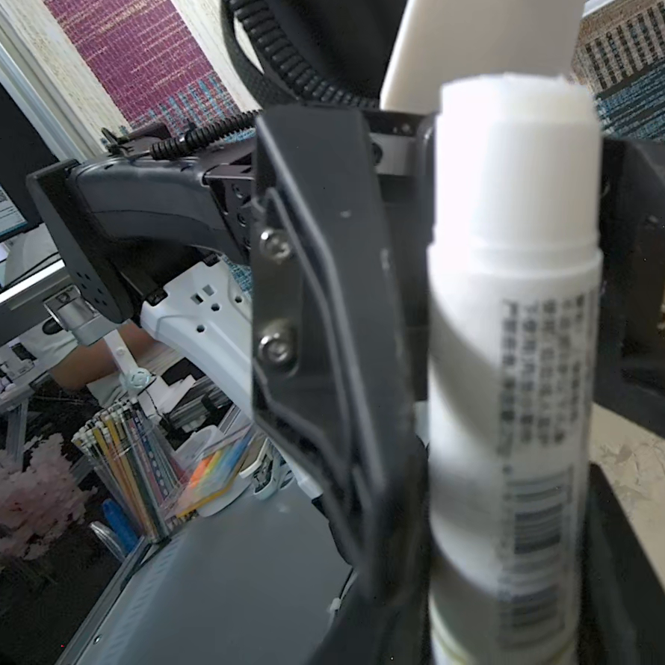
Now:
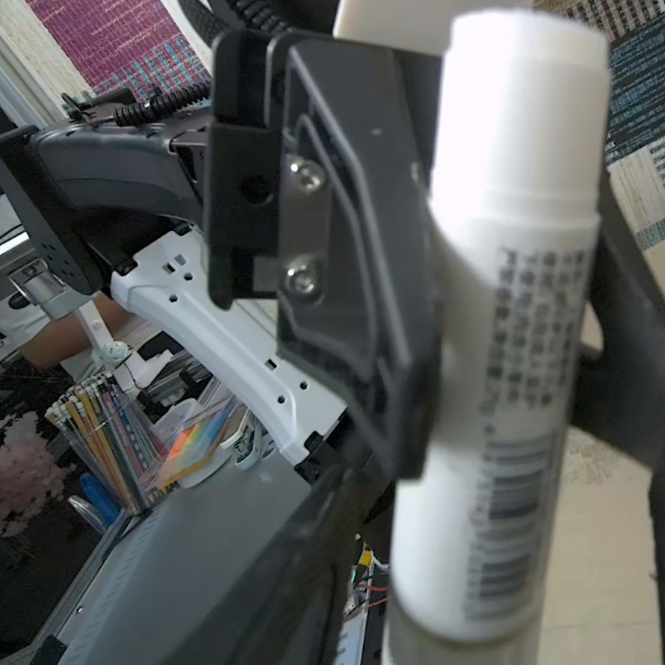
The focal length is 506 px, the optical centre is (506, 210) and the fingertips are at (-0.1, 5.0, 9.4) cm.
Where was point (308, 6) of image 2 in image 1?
[349, 55]
